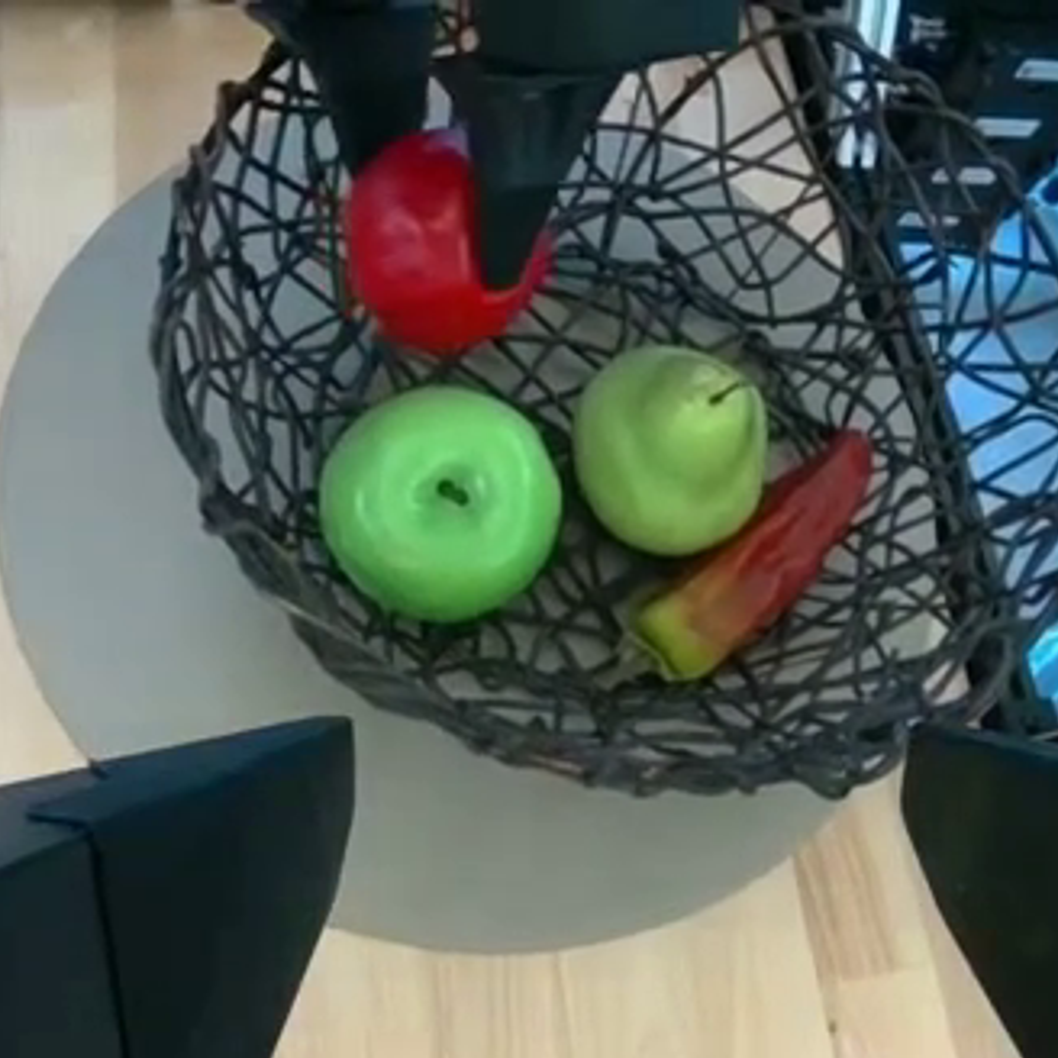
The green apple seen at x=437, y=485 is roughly 7.7 cm across.
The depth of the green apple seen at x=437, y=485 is 33.2 cm.
